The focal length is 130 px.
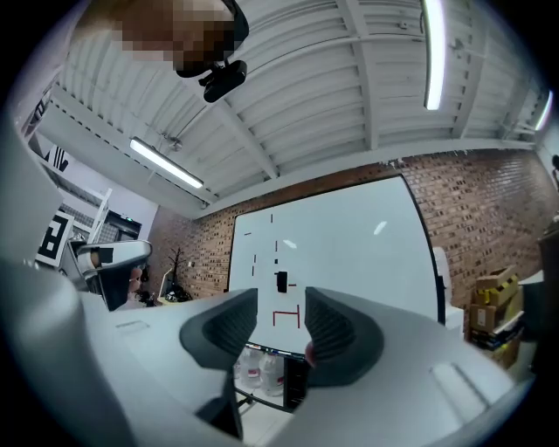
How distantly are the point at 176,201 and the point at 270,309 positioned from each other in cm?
294.7

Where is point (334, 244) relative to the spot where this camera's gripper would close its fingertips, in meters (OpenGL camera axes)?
(0.278, -0.056, -0.526)

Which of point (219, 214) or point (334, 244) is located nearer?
point (334, 244)

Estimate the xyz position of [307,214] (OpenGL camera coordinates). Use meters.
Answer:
(0.157, 0.048, -0.766)

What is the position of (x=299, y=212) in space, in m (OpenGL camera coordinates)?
(0.115, 0.060, -0.797)

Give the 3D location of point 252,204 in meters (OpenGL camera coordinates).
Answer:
(-0.452, 0.291, -2.126)

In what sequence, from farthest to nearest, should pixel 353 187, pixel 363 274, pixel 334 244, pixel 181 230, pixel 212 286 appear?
1. pixel 181 230
2. pixel 212 286
3. pixel 353 187
4. pixel 334 244
5. pixel 363 274

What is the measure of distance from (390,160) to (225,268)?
9.142 ft

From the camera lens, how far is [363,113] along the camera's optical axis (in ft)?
4.001

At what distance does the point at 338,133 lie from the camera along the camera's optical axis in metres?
1.537

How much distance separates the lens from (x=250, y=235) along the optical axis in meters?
0.908

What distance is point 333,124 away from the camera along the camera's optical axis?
56.06 inches

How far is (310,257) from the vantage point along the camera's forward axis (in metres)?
0.662

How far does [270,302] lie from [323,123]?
1978 mm

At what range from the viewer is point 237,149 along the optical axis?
179.7 centimetres

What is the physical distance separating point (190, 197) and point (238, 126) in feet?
7.097

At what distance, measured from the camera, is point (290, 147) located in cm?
178.7

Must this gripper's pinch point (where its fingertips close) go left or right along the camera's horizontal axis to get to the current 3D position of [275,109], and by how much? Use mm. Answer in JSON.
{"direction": "left", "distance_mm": 50}

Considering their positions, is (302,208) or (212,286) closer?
(302,208)

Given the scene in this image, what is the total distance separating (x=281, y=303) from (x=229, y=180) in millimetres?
2396

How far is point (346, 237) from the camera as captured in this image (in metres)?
0.617

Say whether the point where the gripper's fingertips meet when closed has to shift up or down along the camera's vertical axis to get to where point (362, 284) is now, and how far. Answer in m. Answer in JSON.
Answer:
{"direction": "down", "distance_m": 0.224}

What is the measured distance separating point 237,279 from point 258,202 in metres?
1.439

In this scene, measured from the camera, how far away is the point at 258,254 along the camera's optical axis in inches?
32.21

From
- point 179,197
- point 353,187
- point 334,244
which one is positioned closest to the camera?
point 334,244

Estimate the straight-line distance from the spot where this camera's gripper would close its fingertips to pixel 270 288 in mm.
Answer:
670

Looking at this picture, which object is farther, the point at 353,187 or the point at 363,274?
the point at 353,187
